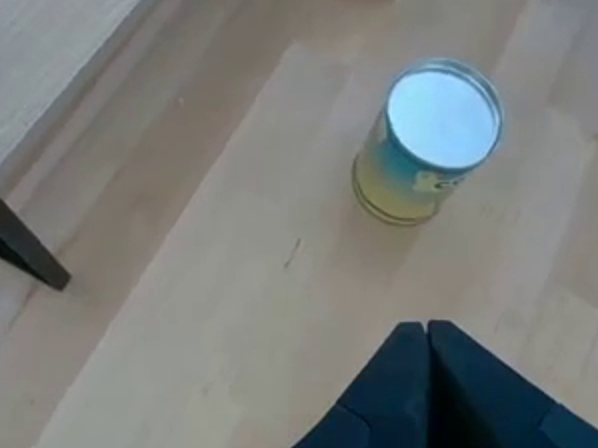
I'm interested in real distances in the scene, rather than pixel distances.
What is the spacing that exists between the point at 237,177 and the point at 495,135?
169 millimetres

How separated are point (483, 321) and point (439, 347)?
0.344m

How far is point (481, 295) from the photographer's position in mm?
424

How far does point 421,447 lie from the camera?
0.065 metres

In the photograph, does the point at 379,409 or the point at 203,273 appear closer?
the point at 379,409

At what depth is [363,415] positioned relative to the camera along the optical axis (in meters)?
0.071

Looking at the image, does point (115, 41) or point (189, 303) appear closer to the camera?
point (115, 41)

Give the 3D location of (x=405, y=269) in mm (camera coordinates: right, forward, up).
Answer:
(71, 424, -30)

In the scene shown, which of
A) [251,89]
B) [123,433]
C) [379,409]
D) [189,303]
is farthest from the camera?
[251,89]

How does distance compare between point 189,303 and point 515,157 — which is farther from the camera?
point 515,157

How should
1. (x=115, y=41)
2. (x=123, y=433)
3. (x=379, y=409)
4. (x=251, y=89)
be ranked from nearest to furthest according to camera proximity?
(x=379, y=409), (x=115, y=41), (x=123, y=433), (x=251, y=89)

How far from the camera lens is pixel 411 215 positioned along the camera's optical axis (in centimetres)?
41.4

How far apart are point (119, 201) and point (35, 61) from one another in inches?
5.85

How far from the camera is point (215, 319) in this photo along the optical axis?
0.400 m

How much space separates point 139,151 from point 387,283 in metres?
0.182

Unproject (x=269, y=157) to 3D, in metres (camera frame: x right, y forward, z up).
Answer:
(-0.019, 0.440, 0.045)

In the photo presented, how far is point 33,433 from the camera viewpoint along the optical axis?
0.369 m

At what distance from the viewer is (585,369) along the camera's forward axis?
1.360 ft

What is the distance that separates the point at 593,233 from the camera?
0.449 m

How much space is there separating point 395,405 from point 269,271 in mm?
343

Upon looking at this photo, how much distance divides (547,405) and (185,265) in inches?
13.83

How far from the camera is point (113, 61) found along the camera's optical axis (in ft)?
1.476

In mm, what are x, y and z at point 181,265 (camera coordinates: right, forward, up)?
(-72, 409, -26)
